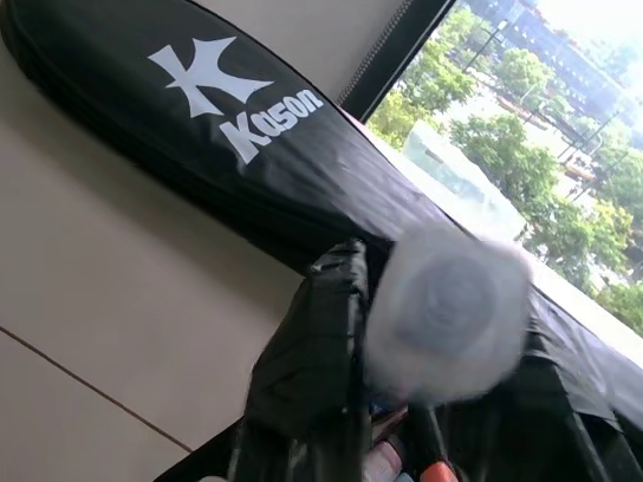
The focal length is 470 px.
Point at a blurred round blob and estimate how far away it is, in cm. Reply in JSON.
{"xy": [445, 311], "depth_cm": 6.4}
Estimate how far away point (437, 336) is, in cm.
6.3
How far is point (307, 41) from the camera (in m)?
0.652
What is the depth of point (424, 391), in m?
0.064
